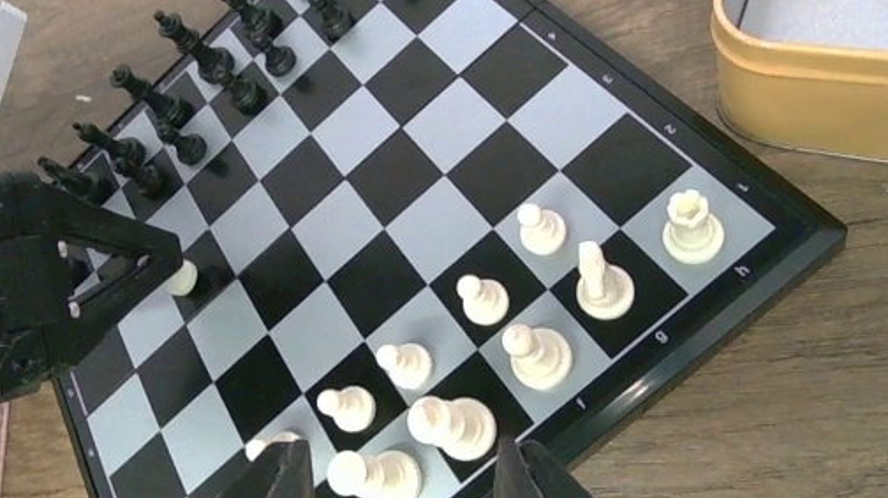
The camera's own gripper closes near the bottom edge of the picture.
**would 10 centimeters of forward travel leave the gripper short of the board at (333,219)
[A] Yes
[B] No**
A

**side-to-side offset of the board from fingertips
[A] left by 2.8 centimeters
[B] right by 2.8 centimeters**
A

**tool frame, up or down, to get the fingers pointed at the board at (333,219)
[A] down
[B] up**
A

